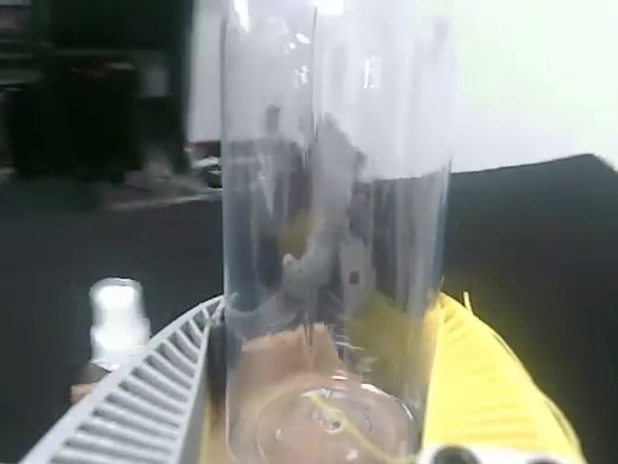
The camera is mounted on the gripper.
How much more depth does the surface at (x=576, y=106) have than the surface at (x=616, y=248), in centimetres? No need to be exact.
17cm

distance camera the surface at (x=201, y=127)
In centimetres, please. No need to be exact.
176cm

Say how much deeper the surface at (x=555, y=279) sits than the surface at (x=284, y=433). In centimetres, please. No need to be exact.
43cm

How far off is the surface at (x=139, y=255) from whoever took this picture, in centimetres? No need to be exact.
49cm

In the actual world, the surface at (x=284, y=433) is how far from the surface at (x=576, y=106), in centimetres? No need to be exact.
78cm

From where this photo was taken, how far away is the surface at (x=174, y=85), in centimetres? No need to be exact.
164cm

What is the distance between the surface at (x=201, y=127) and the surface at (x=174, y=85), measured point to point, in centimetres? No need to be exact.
17cm

